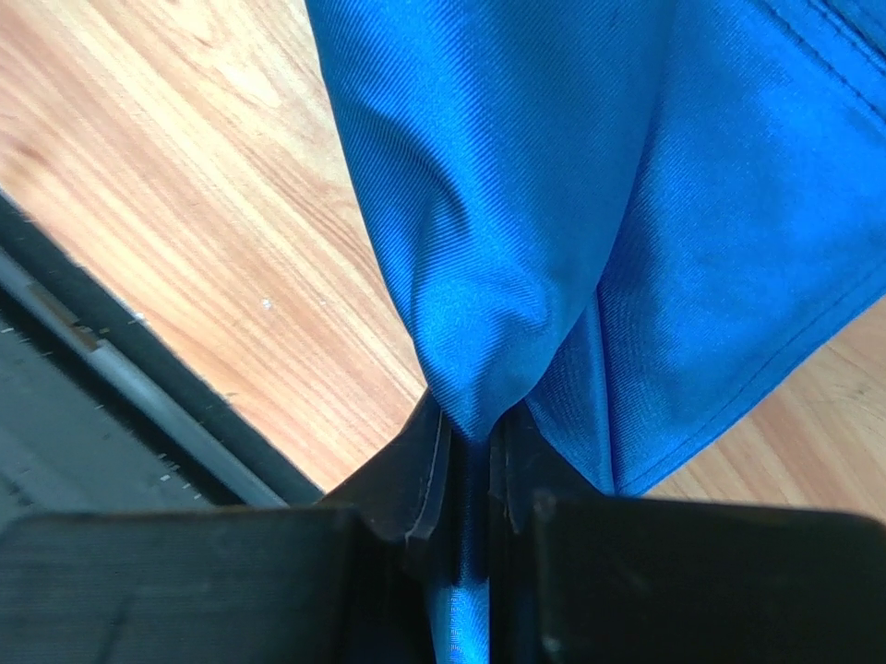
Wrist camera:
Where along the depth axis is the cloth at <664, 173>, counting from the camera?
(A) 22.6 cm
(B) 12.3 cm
B
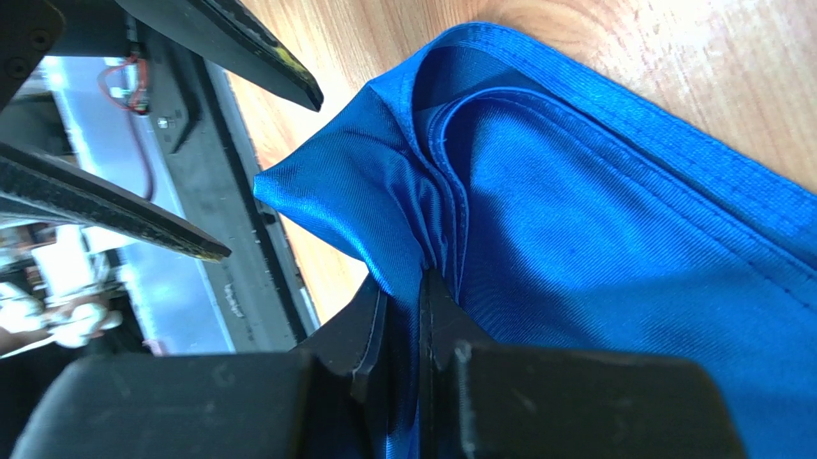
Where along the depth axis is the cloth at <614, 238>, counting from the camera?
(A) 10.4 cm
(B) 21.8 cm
A
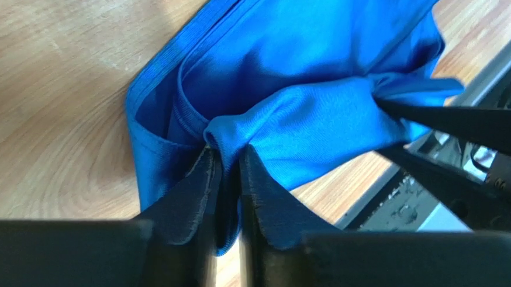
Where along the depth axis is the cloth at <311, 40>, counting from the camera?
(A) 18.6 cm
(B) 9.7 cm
A
